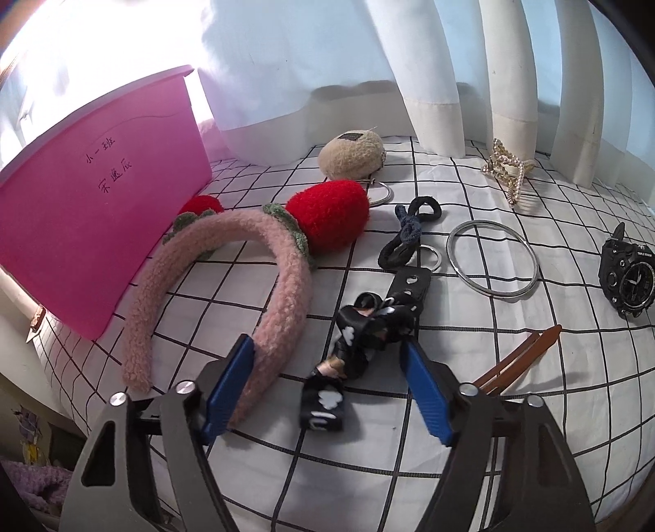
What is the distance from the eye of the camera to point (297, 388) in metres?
0.120

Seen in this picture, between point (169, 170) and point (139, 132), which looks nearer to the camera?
point (139, 132)

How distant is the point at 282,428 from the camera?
0.349 feet

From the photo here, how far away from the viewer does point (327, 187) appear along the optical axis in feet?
0.570

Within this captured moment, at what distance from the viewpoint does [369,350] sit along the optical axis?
0.361ft

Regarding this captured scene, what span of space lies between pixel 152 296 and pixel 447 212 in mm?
255

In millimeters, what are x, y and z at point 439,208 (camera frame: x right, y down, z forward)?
(89, -52, 181)

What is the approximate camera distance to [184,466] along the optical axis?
4.0 cm

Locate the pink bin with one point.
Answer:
[82, 213]

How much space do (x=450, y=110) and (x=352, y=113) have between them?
0.147m

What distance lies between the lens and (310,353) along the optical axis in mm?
132

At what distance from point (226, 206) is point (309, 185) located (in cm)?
9.9

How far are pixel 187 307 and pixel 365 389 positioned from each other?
144mm

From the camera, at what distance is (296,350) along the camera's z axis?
13.5 cm

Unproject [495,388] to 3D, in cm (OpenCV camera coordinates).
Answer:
(7.9, 5.5, 9.1)

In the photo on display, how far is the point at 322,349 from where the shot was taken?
133 millimetres

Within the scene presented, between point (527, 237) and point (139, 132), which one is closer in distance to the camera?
point (527, 237)

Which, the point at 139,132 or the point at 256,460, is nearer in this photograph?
the point at 256,460
